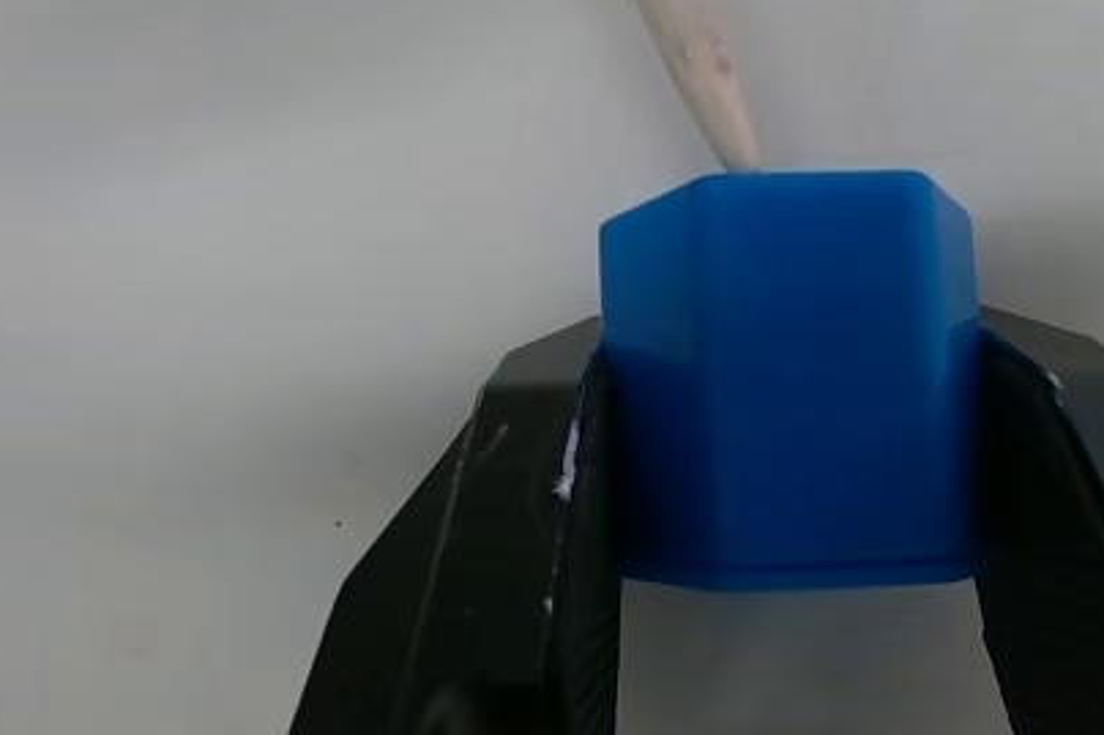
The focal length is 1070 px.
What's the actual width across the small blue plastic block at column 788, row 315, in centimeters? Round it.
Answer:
~3 centimeters
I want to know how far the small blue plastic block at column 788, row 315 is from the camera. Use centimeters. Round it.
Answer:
~8 centimeters
